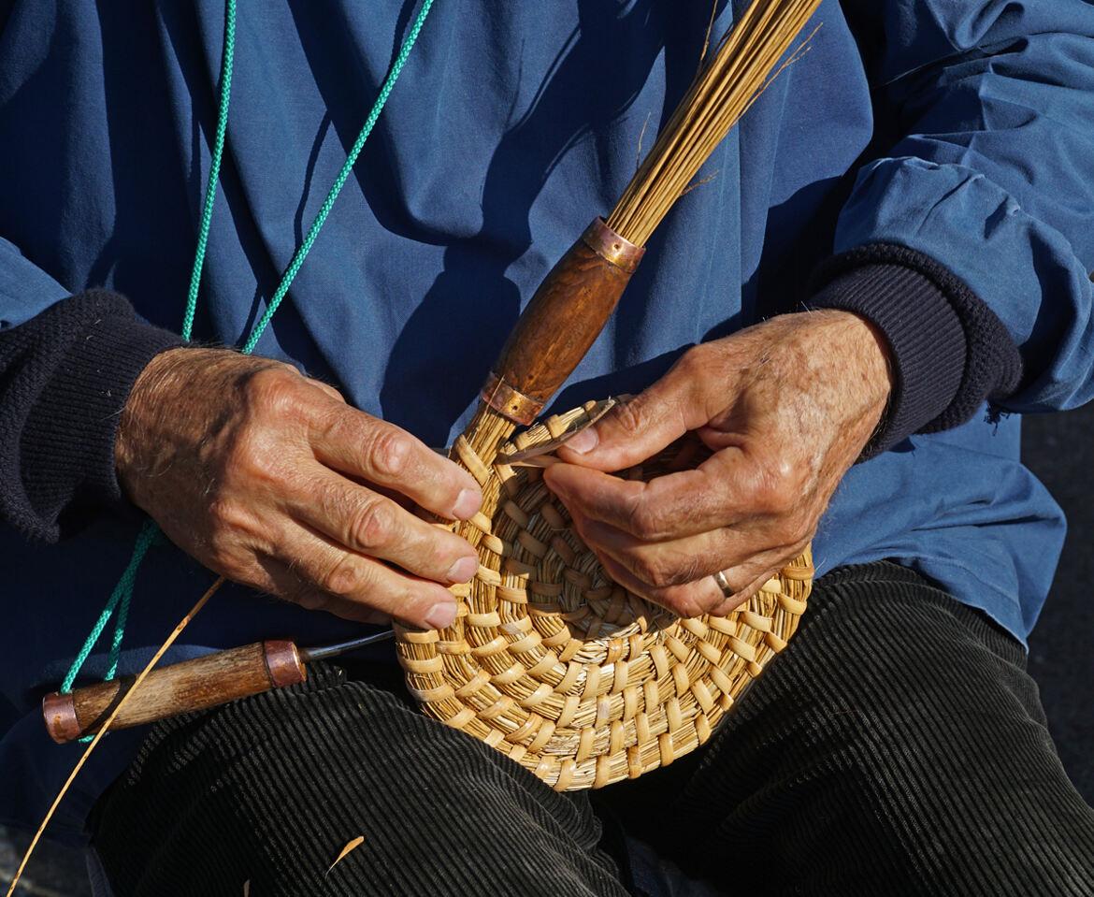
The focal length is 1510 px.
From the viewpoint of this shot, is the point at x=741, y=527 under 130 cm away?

yes

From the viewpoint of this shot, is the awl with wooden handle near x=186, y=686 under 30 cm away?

no

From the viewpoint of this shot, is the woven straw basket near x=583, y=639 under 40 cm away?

no

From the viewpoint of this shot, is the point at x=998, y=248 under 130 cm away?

yes

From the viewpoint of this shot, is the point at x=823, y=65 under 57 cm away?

no

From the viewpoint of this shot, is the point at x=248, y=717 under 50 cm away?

no

